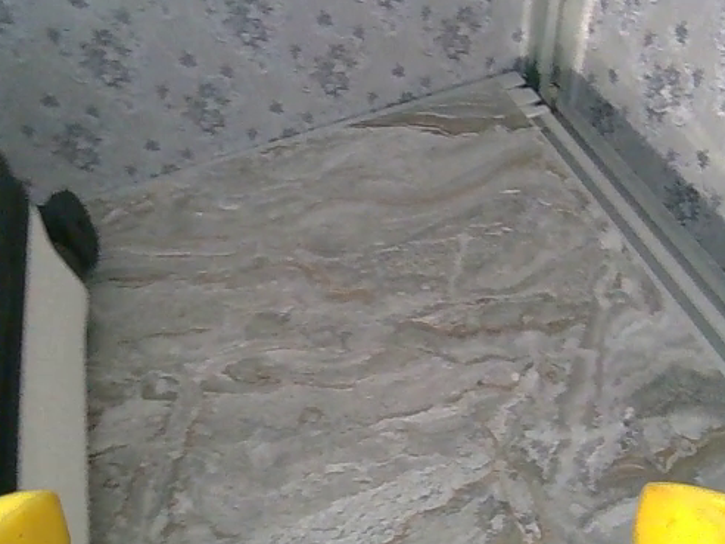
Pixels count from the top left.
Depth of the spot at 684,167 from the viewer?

43.5 centimeters.

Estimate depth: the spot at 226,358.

37.6 centimeters.

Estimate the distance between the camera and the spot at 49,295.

32.4 centimeters.

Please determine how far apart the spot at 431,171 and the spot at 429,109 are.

7.9 centimeters.

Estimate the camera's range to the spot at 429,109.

51.2 centimeters.

